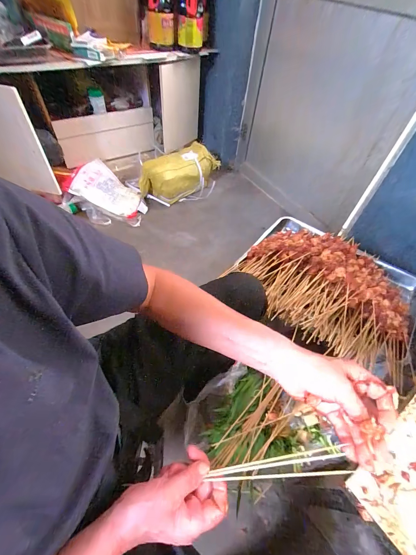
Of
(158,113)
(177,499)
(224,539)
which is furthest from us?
(158,113)

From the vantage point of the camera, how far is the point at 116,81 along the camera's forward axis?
43.39 inches

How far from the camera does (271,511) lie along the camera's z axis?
635mm

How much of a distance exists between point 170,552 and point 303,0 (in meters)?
1.537

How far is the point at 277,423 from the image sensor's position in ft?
1.685

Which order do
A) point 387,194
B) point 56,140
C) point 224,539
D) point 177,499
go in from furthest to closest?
point 56,140, point 387,194, point 224,539, point 177,499

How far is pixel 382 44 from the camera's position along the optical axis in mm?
783

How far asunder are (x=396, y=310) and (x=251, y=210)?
86.9 cm

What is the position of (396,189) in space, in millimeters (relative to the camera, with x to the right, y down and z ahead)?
(661, -309, 896)

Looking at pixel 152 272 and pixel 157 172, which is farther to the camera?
pixel 157 172

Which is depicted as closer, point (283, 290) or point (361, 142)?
point (283, 290)

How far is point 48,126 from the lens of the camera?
1.051 meters

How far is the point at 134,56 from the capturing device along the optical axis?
1.002m

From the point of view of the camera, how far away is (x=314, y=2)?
90.5cm

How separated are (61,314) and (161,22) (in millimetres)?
1281

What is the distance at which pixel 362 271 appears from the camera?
2.080 feet

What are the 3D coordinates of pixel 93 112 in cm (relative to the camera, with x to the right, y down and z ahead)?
(-50.3, -72.0, 111.3)

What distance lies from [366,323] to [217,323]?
43.6 cm

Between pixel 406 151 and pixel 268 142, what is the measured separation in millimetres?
760

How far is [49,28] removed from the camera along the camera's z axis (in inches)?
35.48

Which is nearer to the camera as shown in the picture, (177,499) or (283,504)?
(177,499)

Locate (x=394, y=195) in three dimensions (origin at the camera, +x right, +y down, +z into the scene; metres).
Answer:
(0.660, -0.290, 0.903)

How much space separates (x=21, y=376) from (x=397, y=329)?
738mm
